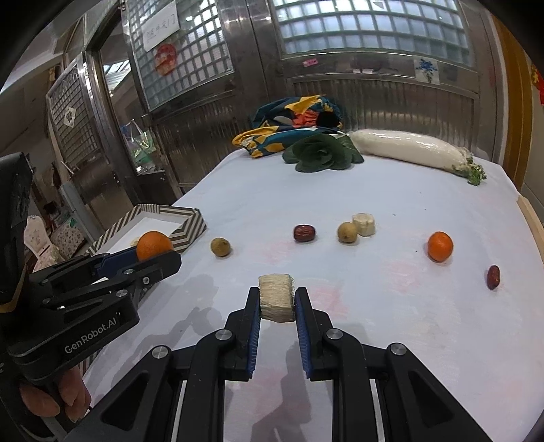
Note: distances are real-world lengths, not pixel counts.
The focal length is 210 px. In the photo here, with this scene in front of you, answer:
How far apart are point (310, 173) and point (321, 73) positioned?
40.0cm

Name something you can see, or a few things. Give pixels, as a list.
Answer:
- matt white cloth (374, 211)

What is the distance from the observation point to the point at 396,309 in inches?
6.42

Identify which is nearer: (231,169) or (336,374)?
(336,374)

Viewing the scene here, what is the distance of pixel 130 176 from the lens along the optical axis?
1.563m

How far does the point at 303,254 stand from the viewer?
242mm

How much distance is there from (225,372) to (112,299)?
0.213 ft

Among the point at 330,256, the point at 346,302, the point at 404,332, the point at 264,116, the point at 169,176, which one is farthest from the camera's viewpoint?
the point at 169,176

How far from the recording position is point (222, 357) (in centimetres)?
7.0

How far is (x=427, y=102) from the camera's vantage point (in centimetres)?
39.0

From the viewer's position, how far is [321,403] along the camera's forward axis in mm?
119

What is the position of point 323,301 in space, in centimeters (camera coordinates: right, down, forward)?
(4.8, 5.7, 19.0)

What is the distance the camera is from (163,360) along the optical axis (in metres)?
0.062

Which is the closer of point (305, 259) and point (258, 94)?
point (305, 259)

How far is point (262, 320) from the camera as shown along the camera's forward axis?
188mm

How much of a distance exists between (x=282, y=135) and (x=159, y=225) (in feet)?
1.227

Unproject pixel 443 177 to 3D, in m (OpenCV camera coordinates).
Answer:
(0.352, -0.131, 0.311)

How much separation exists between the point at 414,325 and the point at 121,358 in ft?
1.007
